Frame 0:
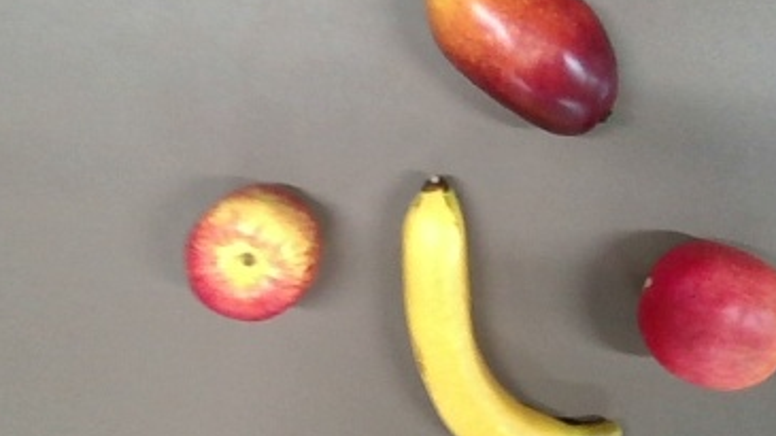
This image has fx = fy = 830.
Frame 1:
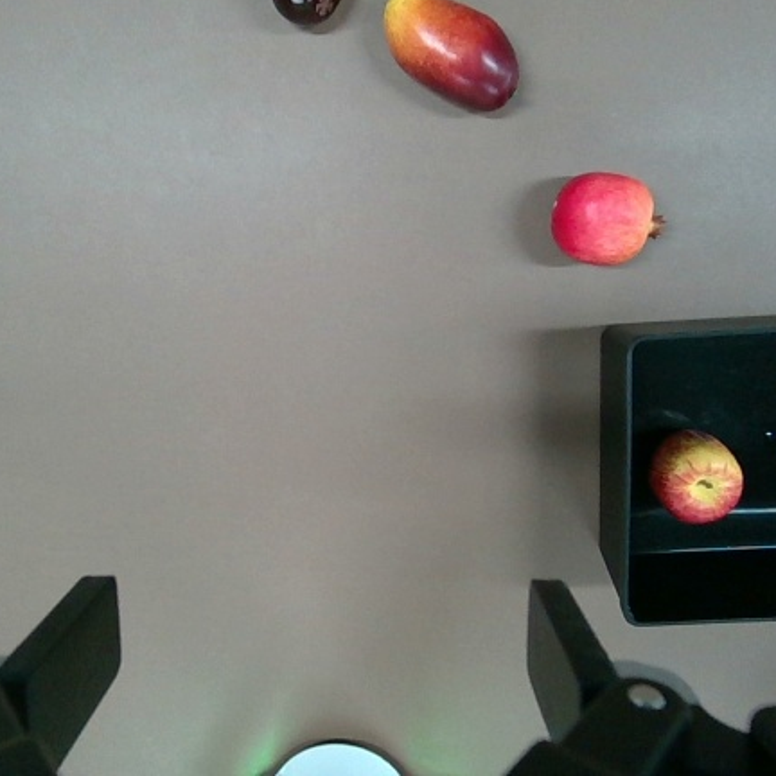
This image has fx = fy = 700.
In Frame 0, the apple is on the left.
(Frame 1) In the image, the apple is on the right.
